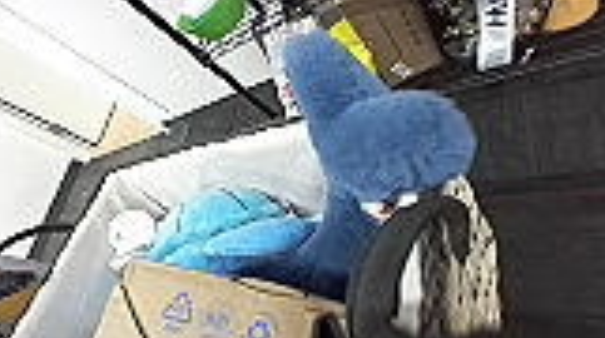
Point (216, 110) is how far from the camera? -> ~1.77 meters
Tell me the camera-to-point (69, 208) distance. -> ~2.57 meters
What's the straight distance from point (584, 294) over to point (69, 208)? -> ~3.09 meters
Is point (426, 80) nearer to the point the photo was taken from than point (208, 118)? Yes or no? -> Yes
